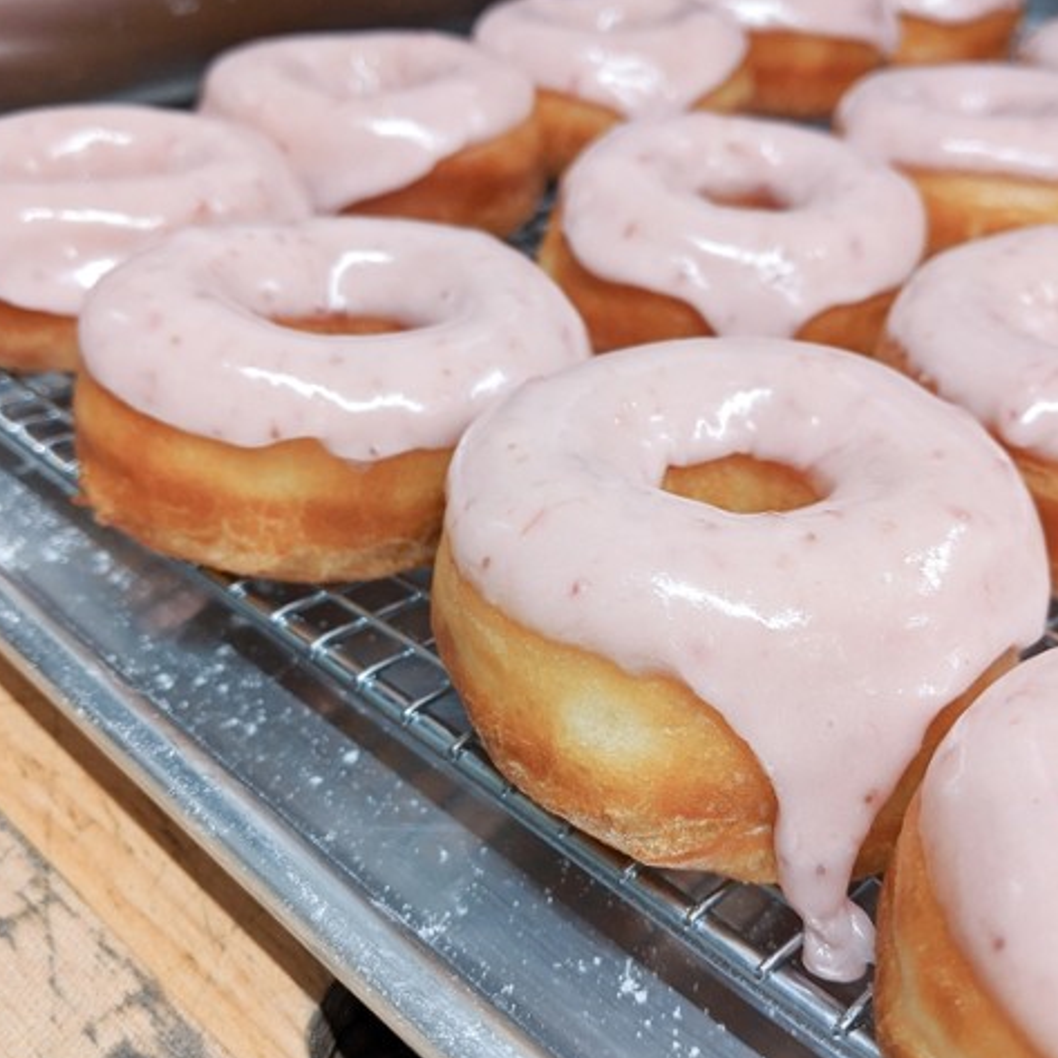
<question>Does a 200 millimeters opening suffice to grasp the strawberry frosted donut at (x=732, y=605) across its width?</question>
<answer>Yes</answer>
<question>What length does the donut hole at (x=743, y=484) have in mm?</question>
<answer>~27 millimeters</answer>
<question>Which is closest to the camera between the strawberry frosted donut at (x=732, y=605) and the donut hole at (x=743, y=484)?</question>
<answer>The strawberry frosted donut</answer>
